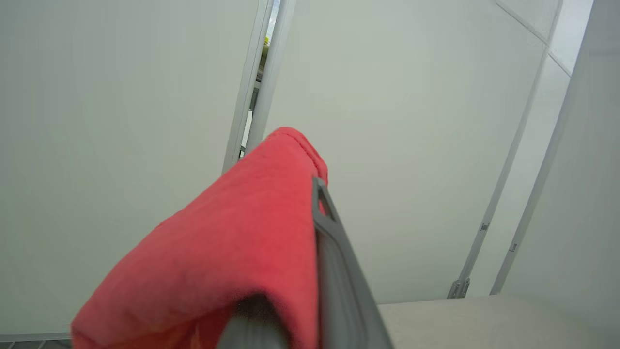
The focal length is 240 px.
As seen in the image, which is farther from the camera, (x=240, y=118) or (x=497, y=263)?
(x=497, y=263)

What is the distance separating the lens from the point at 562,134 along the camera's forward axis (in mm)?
858

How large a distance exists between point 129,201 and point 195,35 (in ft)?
1.252

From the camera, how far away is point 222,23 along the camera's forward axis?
1.610 feet

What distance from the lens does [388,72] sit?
0.660 meters

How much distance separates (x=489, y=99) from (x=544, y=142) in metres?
0.339

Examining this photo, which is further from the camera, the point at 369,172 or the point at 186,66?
the point at 369,172

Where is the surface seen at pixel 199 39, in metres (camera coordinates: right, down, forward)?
(-0.226, -0.275, 0.484)

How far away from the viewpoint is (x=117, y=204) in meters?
0.504

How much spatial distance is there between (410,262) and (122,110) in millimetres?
1020

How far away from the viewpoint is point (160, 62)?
0.468 metres

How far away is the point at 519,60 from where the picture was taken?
841 millimetres

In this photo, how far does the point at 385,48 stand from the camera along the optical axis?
0.636 metres

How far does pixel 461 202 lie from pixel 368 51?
70.7 centimetres

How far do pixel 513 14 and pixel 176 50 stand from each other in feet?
3.446

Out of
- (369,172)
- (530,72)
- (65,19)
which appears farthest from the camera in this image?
(530,72)

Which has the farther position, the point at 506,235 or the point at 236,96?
the point at 506,235

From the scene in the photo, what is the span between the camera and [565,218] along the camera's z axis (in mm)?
778

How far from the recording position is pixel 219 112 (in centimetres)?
53.8

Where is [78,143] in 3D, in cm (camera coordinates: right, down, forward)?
(-45.3, -5.7, 44.9)

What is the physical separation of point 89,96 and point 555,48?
1.505 m

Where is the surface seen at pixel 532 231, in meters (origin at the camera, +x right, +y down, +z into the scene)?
(0.889, 0.233, 0.900)

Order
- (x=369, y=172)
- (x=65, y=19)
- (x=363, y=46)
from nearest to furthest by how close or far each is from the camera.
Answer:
(x=65, y=19)
(x=363, y=46)
(x=369, y=172)
